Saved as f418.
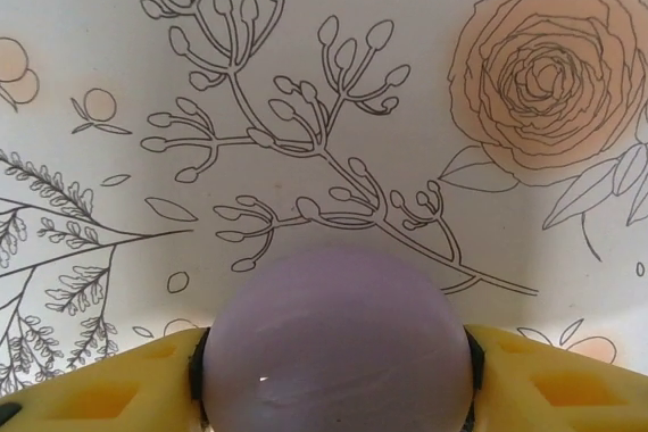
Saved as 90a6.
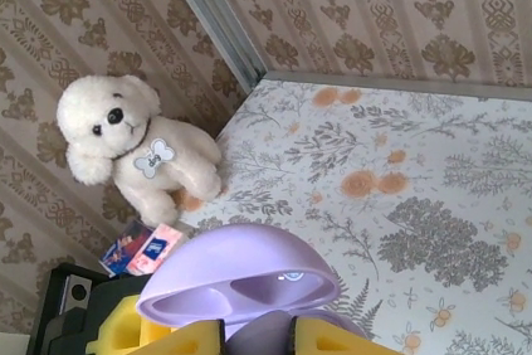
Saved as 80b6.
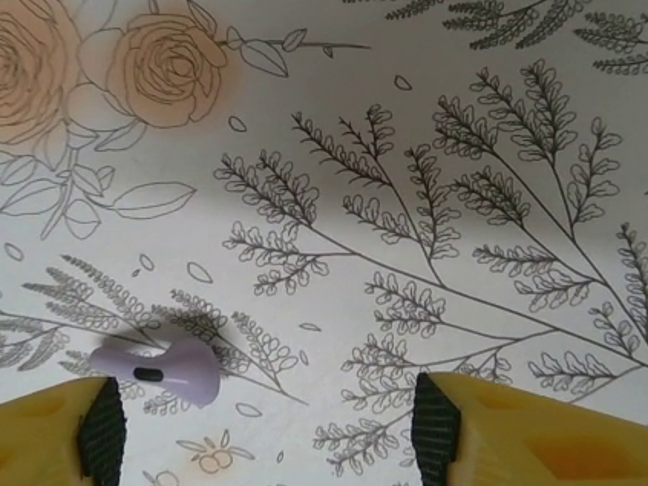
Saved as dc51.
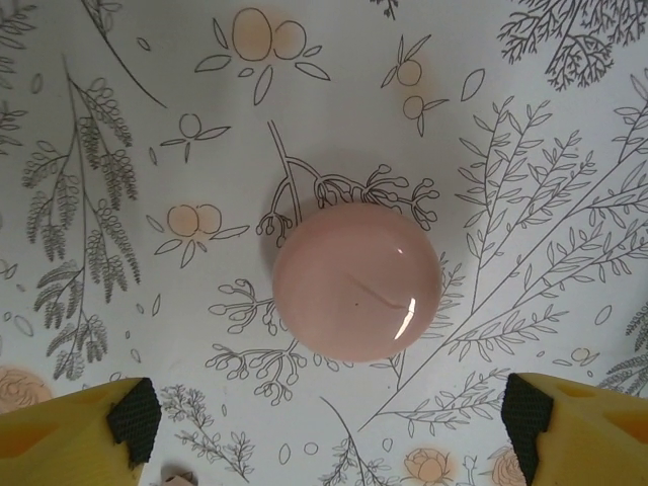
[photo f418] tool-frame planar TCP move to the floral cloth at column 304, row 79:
Left: 0.6 centimeters, then up: 5.3 centimeters.
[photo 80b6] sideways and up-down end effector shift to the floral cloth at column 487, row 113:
Right: 4.8 centimeters, then up: 2.9 centimeters.
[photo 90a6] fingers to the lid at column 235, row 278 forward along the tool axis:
1.1 centimeters.
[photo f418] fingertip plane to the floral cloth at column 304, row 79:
1.8 centimeters.
